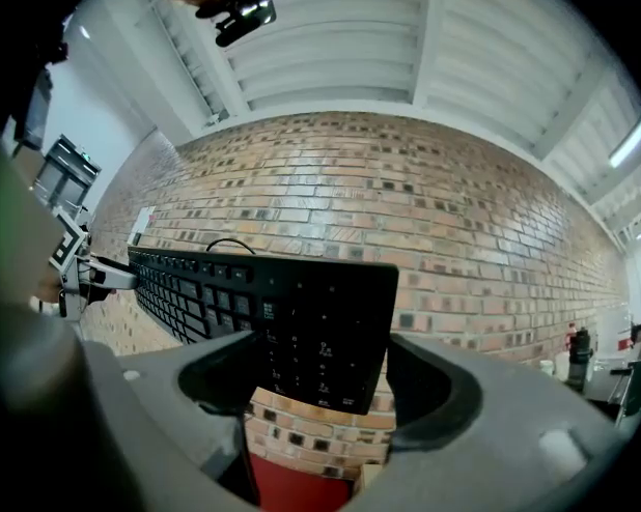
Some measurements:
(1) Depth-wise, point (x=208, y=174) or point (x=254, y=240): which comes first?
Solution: point (x=254, y=240)
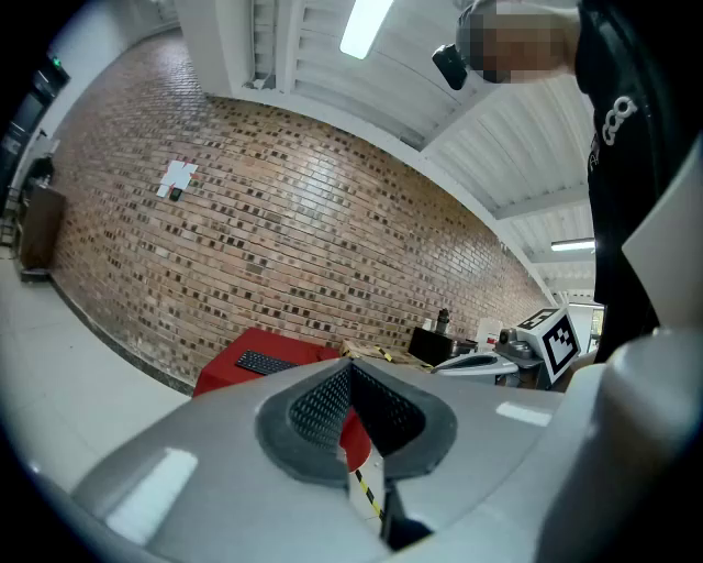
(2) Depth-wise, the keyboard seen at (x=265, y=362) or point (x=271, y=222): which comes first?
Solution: keyboard seen at (x=265, y=362)
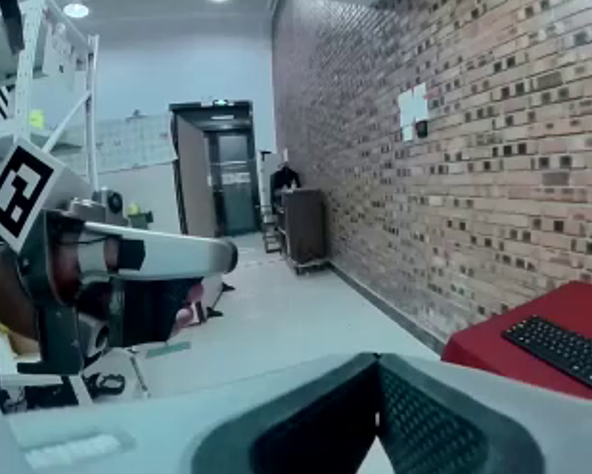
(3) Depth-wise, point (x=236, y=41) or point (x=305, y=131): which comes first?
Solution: point (x=305, y=131)
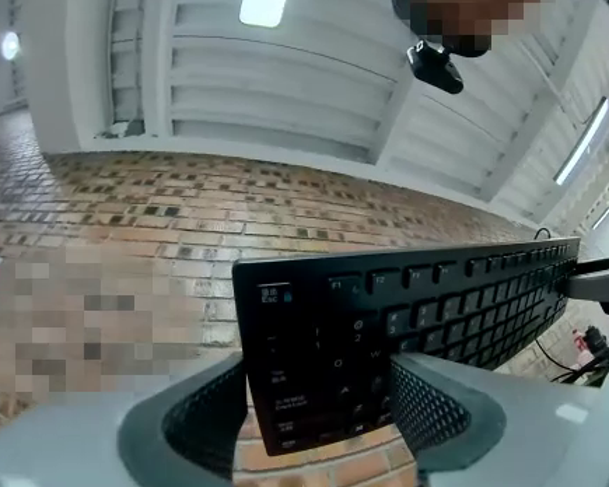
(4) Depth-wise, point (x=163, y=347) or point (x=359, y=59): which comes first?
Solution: point (x=163, y=347)
